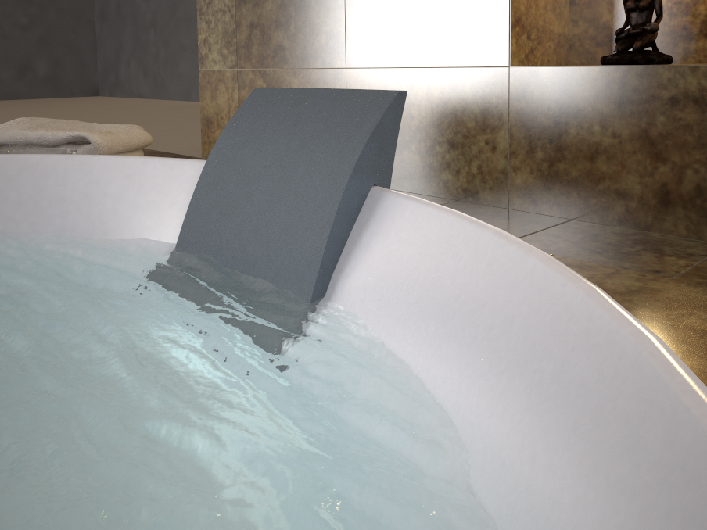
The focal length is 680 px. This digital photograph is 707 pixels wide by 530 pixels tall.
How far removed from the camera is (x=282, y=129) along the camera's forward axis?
0.99 m

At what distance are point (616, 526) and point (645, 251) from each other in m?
1.09

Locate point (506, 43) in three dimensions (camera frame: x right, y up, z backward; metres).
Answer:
(0.38, 0.54, -1.59)

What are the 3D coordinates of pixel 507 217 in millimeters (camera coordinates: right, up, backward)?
(366, 111, -1609)

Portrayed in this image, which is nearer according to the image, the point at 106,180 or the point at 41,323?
the point at 41,323

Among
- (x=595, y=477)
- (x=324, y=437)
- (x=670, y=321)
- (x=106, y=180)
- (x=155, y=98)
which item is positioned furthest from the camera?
(x=155, y=98)

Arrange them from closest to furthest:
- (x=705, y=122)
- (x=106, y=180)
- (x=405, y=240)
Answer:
(x=405, y=240)
(x=106, y=180)
(x=705, y=122)

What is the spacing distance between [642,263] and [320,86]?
121 centimetres

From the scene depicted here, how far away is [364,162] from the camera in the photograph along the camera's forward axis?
0.85 meters

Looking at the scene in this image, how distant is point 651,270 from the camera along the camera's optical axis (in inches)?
47.4

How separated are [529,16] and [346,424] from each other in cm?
135

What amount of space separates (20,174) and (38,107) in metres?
5.84

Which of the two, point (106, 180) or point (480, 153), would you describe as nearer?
point (106, 180)

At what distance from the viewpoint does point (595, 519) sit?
35 cm

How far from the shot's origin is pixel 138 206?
1142 mm

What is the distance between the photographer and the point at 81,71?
8435mm

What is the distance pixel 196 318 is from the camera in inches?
30.6

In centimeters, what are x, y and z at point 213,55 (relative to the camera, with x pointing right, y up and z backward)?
(-54, 80, -251)

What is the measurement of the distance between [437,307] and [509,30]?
1.14 m

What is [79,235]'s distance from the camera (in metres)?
1.16

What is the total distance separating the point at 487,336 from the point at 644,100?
104 cm

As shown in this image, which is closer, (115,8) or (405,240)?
(405,240)

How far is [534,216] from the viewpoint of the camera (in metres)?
1.62
